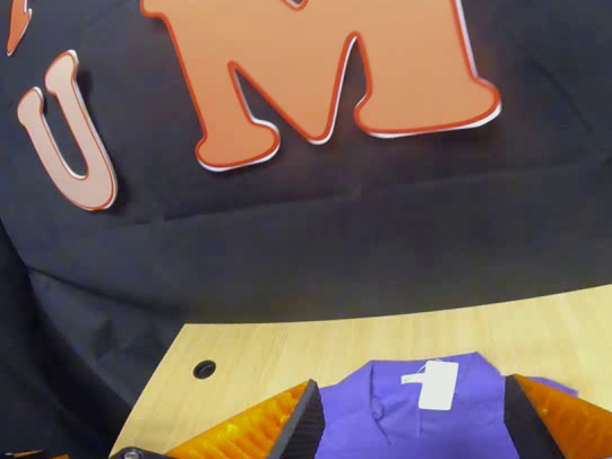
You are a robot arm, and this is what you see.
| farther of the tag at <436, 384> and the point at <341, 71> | The tag at <436, 384> |
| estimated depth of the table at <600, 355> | 14.7 inches |
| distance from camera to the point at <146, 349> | 30.0 inches |
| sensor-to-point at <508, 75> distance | 11.3 inches |
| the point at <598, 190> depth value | 13.7 inches |
